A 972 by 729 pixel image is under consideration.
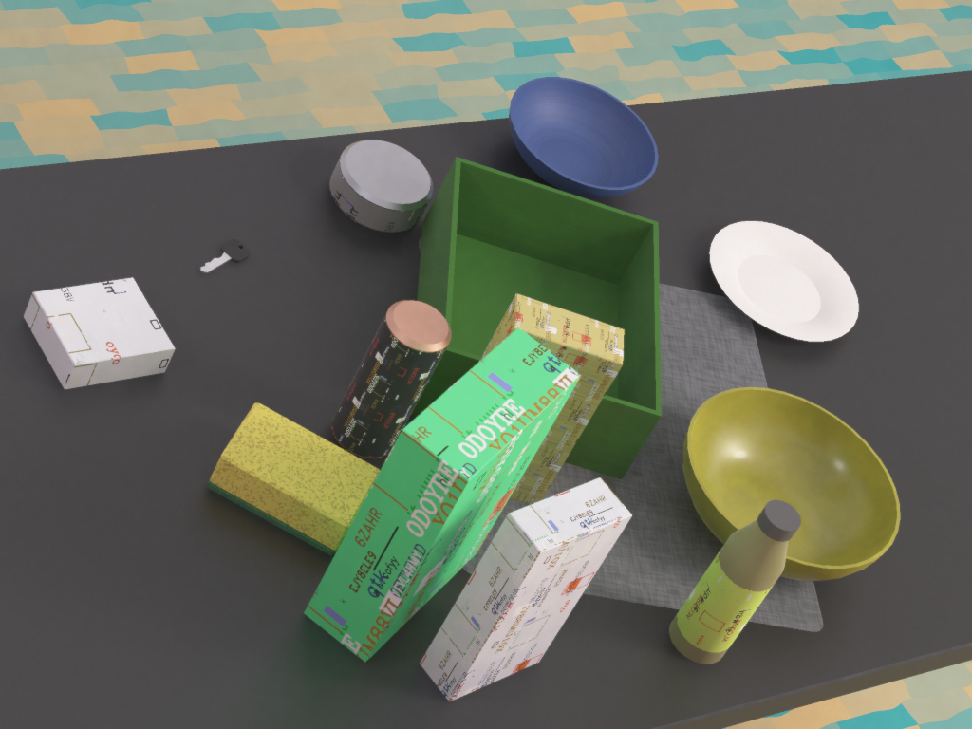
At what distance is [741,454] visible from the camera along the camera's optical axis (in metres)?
2.37

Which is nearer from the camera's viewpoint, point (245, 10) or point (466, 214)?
point (466, 214)

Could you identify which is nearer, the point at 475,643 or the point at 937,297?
the point at 475,643

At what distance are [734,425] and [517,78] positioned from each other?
1.72 metres

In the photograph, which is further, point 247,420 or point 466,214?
point 466,214

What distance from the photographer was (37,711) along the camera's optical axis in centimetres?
193.7

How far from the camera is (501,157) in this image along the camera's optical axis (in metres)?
2.55

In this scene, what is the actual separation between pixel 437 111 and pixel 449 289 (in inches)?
64.98

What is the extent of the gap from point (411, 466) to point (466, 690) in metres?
0.21

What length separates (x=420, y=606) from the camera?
2128 mm

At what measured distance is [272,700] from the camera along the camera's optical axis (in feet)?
6.63

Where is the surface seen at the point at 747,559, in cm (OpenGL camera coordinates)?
(19.7, -14.7, -213.2)

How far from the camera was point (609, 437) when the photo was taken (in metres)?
2.28

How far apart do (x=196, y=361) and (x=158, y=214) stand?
16.2 centimetres

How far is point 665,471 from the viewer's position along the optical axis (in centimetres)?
234.3

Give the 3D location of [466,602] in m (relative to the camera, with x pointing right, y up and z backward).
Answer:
(-0.014, -0.171, -2.038)

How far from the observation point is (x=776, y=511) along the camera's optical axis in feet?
6.96
